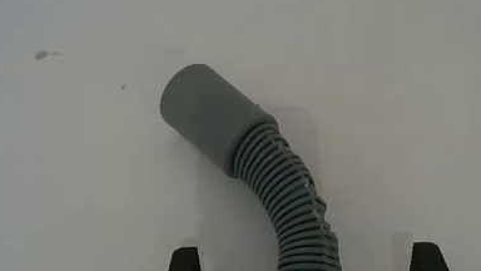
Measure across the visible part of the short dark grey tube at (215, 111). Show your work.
Actual span: about 2.6 cm
Edge pixels: (191, 142), (234, 89)
Span in pixels = sqrt((234 - 191)^2 + (142 - 89)^2) = 68 px
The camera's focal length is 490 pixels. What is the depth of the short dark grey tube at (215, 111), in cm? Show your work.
Distance from the camera = focal length * actual span / span in pixels = 490 * 2.6 / 68 = 18.7 cm
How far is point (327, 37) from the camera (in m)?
0.24
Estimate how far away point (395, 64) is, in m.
0.24
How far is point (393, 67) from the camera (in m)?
0.23
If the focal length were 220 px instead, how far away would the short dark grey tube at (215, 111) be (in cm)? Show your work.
Distance from the camera = focal length * actual span / span in pixels = 220 * 2.6 / 68 = 8.4 cm
